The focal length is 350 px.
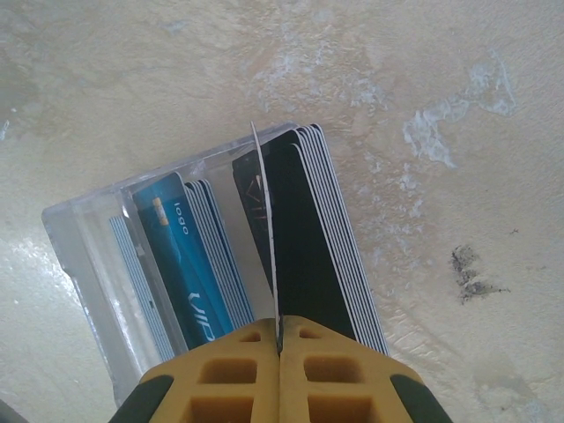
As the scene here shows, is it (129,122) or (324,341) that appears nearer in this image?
(324,341)

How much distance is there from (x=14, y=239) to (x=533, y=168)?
0.264 metres

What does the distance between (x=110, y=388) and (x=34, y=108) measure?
0.149 meters

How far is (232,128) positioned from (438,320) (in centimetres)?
14.4

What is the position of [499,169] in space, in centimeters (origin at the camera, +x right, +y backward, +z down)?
(10.9, -17.1, -2.0)

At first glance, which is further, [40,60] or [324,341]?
[40,60]

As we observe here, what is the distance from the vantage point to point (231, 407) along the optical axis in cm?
6.0

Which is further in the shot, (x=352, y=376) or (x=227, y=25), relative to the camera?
(x=227, y=25)

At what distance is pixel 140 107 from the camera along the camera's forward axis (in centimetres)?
16.9

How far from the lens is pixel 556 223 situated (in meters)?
0.173

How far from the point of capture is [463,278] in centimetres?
17.7

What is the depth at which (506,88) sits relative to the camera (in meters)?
0.166

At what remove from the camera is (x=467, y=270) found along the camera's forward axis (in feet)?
0.577

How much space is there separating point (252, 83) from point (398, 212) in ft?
0.315

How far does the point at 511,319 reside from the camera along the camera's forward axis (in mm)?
179

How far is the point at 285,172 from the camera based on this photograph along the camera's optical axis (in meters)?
0.103

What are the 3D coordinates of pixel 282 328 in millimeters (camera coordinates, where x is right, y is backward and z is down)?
(1, -83, 29)
